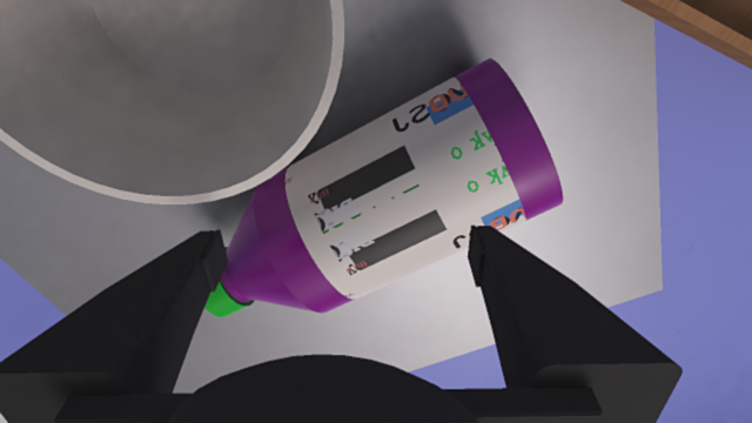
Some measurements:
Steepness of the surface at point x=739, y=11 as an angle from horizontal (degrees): 0
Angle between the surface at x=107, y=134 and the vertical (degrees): 10
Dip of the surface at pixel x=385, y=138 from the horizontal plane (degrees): 72
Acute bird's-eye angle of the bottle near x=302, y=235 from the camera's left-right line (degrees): 28
